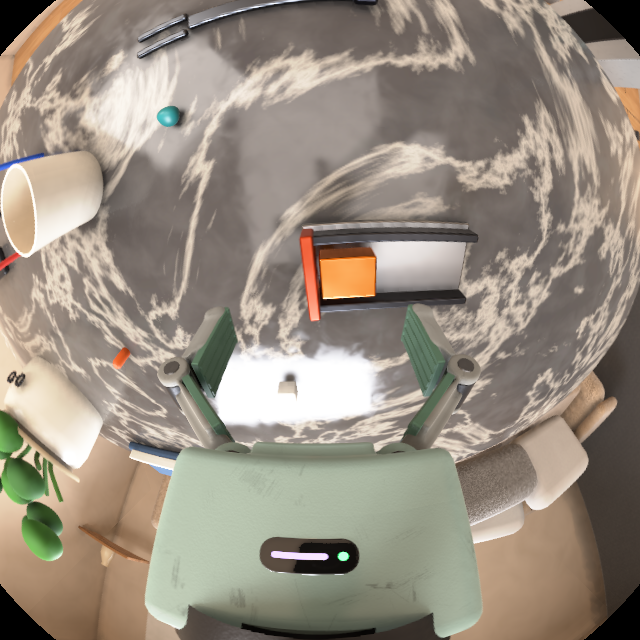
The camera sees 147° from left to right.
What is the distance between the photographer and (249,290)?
244mm

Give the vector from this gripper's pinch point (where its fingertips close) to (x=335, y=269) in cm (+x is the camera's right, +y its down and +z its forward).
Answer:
(1.3, -4.0, 5.3)

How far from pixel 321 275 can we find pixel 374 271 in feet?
0.14

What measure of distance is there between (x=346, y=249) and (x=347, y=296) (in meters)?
0.04

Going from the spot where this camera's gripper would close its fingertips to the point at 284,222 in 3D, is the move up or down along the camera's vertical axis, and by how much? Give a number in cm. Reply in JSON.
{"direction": "up", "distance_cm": 8.6}

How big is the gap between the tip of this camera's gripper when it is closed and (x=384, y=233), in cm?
9.3

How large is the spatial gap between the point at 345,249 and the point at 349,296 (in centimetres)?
3.9

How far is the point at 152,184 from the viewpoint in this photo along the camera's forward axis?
0.575 ft

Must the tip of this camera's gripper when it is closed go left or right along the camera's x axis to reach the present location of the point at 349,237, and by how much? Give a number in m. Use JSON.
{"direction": "right", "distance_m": 0.023}

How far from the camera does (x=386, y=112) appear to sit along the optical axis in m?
0.15

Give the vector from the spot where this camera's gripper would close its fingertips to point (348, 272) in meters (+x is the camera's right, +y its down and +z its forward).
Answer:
(0.023, -0.038, 0.055)

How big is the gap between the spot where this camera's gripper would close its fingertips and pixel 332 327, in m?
0.13

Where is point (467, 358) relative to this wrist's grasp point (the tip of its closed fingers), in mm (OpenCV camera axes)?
(63, 15, -44)

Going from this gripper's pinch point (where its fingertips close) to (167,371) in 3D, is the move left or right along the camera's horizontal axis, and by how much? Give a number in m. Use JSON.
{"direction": "left", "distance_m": 0.062}

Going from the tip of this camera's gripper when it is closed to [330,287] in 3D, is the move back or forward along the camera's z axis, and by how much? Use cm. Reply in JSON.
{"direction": "forward", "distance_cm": 6.2}

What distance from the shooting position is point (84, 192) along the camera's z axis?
14.0 centimetres

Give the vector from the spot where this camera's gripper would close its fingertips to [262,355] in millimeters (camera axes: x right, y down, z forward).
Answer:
(-69, 41, 159)

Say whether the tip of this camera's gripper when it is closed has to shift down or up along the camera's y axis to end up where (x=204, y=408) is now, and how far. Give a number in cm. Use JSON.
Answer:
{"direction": "down", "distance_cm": 2.9}

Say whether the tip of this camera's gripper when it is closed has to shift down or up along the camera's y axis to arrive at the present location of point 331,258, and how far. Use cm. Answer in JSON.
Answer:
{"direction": "up", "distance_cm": 4.8}

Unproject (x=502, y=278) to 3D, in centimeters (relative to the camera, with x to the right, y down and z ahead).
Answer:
(20.6, -4.7, 22.8)
